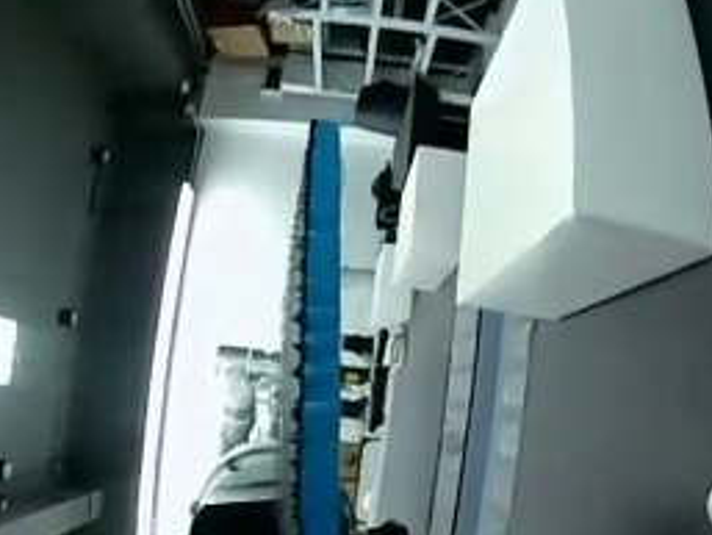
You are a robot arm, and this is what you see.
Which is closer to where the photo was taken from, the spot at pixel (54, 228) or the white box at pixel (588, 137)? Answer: white box at pixel (588, 137)
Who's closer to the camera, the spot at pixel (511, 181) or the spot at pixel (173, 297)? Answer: spot at pixel (511, 181)
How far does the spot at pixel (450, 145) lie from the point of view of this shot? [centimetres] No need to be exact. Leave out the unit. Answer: 376
